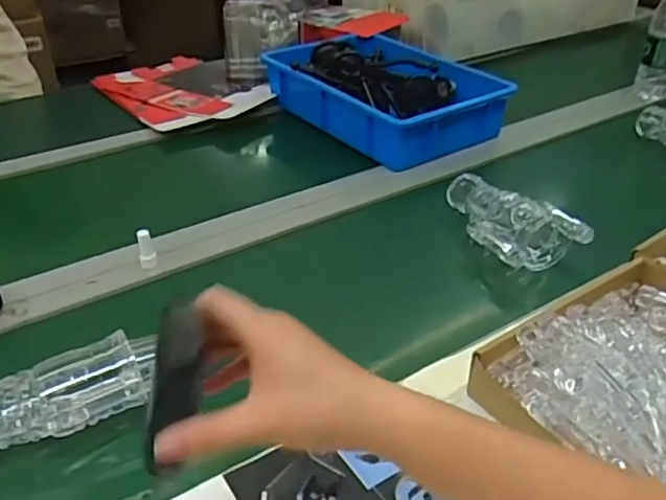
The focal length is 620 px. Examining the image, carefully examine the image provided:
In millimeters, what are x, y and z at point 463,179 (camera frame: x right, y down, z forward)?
(188, -102, 897)

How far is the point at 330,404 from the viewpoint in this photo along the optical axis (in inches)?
12.96

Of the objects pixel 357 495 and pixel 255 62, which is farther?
pixel 255 62

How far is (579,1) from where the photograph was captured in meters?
1.60

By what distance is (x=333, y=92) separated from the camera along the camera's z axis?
105.2cm

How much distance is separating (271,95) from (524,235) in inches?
24.66

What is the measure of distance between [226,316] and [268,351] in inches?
1.42

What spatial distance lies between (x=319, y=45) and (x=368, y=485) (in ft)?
2.99

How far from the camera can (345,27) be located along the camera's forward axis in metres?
1.38

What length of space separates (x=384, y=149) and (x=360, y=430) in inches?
28.72

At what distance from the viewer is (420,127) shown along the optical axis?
0.97 meters

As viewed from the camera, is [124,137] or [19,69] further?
[19,69]

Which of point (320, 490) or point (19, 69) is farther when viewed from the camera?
point (19, 69)

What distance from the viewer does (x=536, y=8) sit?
1.51 metres

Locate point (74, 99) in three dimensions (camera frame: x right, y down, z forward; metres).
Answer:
(-0.538, -0.313, 1.297)

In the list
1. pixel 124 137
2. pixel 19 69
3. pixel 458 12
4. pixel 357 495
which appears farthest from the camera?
pixel 458 12

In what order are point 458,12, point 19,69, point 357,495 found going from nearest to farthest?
point 357,495 → point 19,69 → point 458,12

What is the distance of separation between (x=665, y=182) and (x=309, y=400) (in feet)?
3.40

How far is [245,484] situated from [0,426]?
8.39 inches

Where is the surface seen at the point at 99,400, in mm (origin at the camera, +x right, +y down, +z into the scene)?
(-198, 127, 528)

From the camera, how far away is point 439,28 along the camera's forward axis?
142.1cm

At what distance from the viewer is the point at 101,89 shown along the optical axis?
1245 mm

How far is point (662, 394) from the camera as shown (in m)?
0.51
